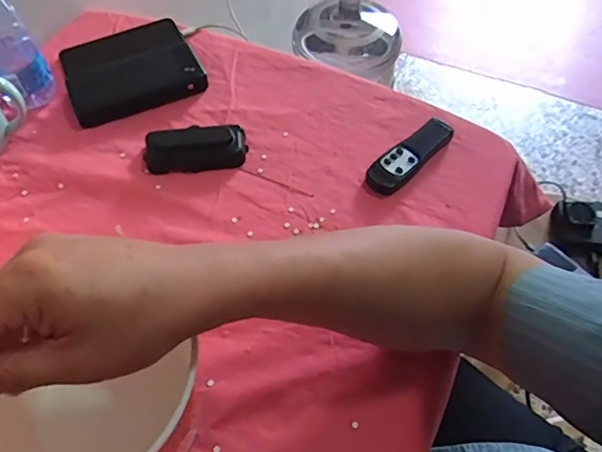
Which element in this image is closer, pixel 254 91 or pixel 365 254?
pixel 365 254

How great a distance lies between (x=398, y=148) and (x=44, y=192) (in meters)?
0.38

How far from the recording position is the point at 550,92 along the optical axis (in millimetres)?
1867

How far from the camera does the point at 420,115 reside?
620 millimetres

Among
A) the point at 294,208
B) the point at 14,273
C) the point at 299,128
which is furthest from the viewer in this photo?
the point at 299,128

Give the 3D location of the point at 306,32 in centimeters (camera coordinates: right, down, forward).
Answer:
(1.3, -48.7, 135.3)

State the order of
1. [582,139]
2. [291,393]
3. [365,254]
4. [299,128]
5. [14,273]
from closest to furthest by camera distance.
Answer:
[14,273] → [365,254] → [291,393] → [299,128] → [582,139]

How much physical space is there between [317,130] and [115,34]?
315 mm

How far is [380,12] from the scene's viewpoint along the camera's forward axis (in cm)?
137.6

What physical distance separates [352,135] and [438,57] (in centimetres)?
150.1

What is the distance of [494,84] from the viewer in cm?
186.4

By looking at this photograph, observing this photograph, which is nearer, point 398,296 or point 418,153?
point 398,296

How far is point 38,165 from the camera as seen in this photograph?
56.7 centimetres

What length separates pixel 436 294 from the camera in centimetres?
37.8

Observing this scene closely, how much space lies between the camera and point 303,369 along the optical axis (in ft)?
1.49

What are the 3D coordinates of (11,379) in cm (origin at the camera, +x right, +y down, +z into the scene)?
(-14.2, 7.5, 25.7)

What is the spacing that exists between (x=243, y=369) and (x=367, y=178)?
0.23 meters

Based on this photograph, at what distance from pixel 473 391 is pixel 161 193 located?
41.5cm

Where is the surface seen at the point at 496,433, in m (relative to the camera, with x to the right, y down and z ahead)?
(0.222, 0.235, 0.617)

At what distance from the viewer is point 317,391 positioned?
44.6 centimetres

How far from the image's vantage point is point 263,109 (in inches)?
24.46

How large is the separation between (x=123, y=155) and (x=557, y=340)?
45.2 centimetres

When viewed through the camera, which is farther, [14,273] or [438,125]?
[438,125]
